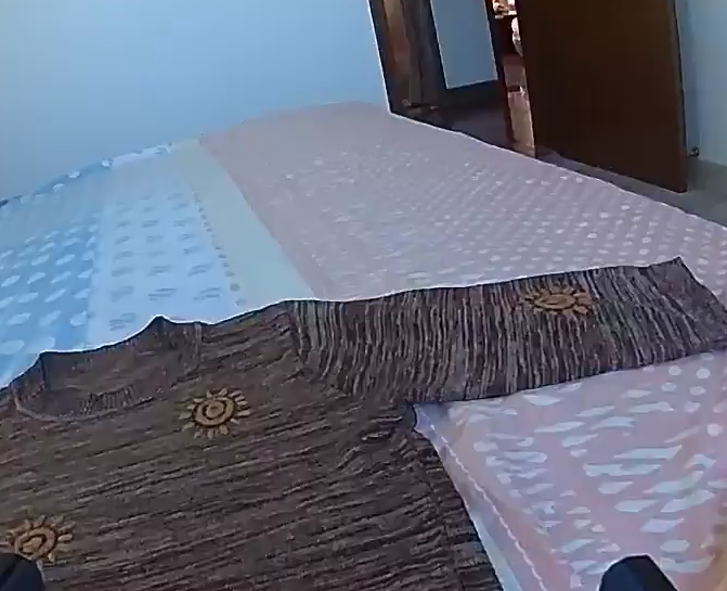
Query: Tell me the distance from the viewpoint to the surface at (516, 87).
Result: 4.53 m
Query: how far the surface at (725, 82) from the surface at (516, 87)
Result: 2.62 m
Query: Which is further into the scene, the surface at (725, 82) or the surface at (290, 119)?
Result: The surface at (725, 82)
Query: What is the distance between the camera and the surface at (332, 332)?
Result: 0.51 m
Query: How far apart, point to point, are the surface at (484, 26) and the surface at (290, 119)?
Result: 3.37 m
Query: The surface at (526, 55) vs the surface at (142, 269), which is nearer the lens?
Result: The surface at (142, 269)
Query: Please report the distance between the lens and the surface at (484, 26).
Result: 4.33 m
